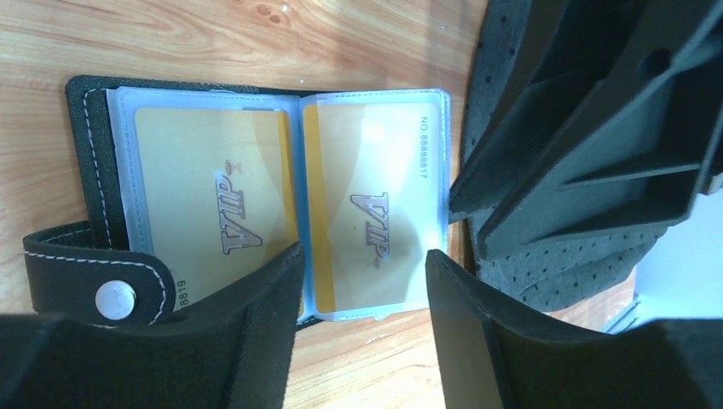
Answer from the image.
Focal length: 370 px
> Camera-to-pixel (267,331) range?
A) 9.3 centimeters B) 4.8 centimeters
A) 9.3 centimeters
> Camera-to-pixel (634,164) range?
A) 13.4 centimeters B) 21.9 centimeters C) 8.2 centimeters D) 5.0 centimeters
A) 13.4 centimeters
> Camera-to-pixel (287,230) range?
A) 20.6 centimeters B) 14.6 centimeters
B) 14.6 centimeters
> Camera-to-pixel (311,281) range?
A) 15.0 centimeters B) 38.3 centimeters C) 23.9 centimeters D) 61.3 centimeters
A) 15.0 centimeters
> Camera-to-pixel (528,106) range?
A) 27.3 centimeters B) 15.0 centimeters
B) 15.0 centimeters
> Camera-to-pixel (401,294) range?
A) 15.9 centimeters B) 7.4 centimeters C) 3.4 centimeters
A) 15.9 centimeters
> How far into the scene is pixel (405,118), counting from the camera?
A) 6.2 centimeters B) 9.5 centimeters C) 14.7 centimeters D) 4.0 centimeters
C) 14.7 centimeters
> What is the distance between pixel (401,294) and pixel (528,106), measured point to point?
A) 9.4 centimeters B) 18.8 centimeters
A) 9.4 centimeters
